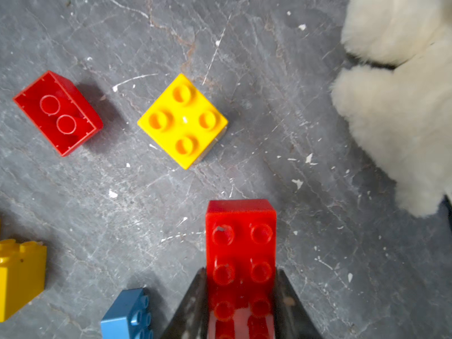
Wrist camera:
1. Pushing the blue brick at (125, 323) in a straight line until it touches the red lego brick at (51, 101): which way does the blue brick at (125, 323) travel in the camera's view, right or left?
left
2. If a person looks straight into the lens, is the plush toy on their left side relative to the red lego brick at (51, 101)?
yes
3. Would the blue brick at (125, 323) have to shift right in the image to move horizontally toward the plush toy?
yes
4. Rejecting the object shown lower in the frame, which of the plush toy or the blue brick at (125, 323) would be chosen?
the plush toy
